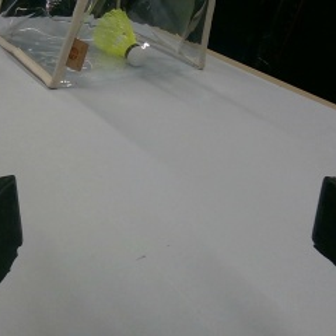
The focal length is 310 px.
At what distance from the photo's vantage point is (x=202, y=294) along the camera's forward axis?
6.62 inches

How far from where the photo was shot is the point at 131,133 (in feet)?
0.935

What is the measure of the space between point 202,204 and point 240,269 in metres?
0.055

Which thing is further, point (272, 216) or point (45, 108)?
point (45, 108)

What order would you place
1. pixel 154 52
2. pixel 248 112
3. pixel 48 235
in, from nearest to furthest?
pixel 48 235
pixel 248 112
pixel 154 52

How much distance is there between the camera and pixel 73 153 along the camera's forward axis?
0.244 m

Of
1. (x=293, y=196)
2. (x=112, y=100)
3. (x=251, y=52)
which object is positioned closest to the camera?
(x=293, y=196)

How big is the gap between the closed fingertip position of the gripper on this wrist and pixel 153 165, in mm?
140

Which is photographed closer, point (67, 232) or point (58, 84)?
point (67, 232)

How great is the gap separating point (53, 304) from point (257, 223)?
0.145 m

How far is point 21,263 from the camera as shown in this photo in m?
0.158

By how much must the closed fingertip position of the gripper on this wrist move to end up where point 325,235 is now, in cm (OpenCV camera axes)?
(4.6, 1.3, -2.3)

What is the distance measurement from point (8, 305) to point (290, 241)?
17.7 cm

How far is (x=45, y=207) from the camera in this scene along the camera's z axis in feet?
0.628

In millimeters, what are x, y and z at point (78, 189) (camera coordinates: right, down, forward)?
(-63, 15, 212)

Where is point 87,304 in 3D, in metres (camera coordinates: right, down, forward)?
(-0.040, 0.068, 0.149)

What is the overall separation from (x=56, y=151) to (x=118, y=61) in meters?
0.244

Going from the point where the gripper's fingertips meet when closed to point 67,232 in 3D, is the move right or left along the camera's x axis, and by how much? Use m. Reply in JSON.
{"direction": "left", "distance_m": 0.060}

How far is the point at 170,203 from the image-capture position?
0.220 meters

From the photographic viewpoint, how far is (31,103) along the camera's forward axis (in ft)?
0.966

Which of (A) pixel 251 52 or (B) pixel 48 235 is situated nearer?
(B) pixel 48 235

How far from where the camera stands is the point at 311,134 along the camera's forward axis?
1.174 feet

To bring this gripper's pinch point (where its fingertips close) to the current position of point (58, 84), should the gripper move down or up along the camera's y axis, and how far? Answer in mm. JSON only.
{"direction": "up", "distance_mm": 99}

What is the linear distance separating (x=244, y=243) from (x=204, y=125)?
6.12 inches

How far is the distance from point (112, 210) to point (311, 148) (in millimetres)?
231

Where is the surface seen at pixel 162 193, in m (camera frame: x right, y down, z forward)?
(-0.004, 0.019, 0.227)

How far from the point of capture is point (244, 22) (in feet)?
5.204
